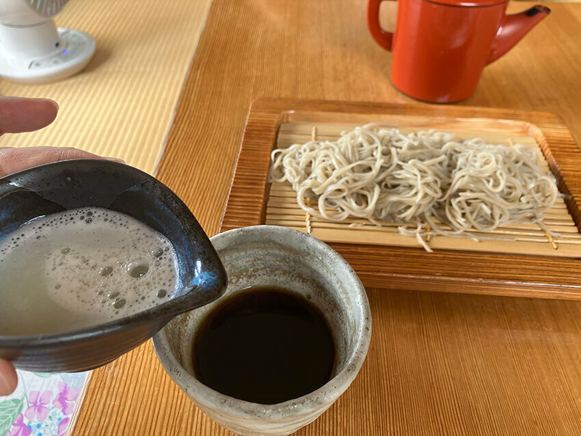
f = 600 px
the bundle of soba noodles @ (417,181) longest visible dimension:
7.0 inches
the bundle of soba noodles @ (417,181) depth:
14.3 inches
width across the dark dipping sauce @ (264,346):
2.1 inches
